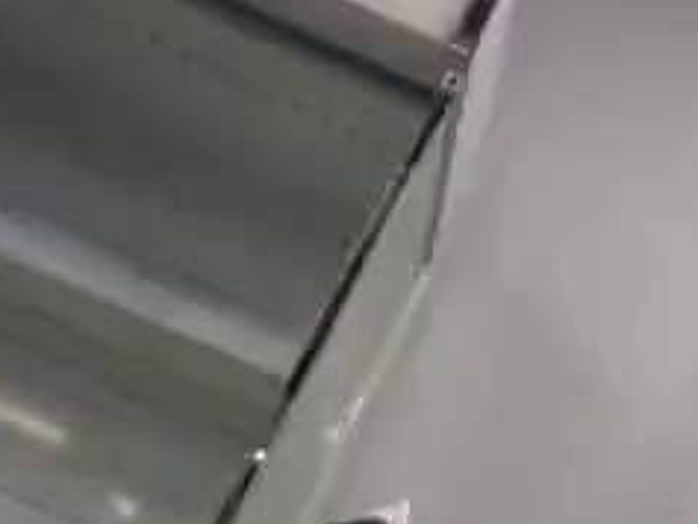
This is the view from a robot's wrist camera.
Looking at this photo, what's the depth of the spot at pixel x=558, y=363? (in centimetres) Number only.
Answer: 172
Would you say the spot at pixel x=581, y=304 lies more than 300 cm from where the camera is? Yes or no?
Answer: no
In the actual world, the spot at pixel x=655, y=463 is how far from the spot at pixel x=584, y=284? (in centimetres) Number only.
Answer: 36
